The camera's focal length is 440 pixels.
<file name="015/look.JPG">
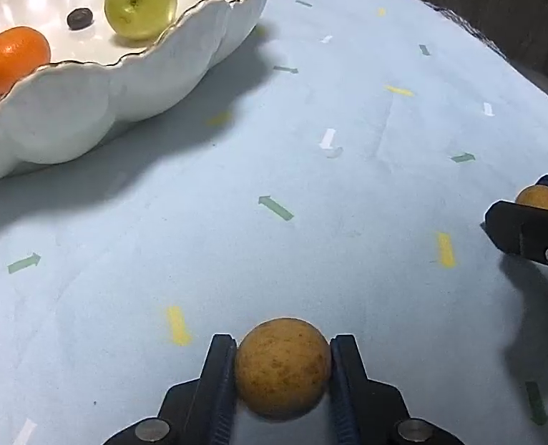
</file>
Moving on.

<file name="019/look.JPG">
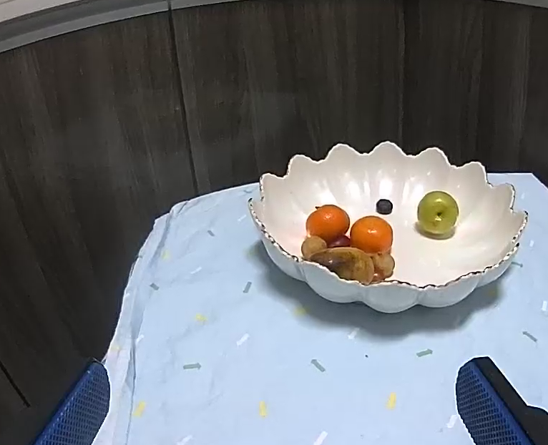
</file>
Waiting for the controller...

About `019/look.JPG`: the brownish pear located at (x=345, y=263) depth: 35.3 cm
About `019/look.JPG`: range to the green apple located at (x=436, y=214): 45.4 cm
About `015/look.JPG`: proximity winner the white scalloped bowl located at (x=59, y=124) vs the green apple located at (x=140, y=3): the white scalloped bowl
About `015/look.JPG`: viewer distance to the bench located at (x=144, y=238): 16.1 cm
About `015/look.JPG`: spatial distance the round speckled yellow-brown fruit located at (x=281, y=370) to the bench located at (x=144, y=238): 8.2 cm
